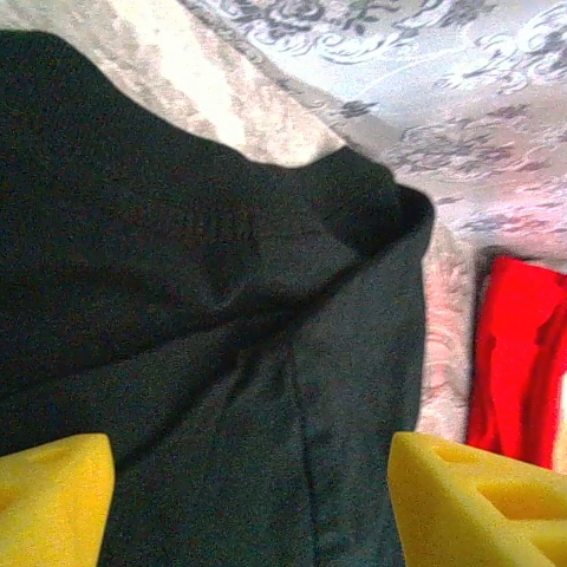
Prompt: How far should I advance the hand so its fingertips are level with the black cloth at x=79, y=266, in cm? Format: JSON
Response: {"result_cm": 2}

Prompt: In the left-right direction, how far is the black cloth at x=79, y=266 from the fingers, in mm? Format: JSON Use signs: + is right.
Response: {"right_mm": -36}

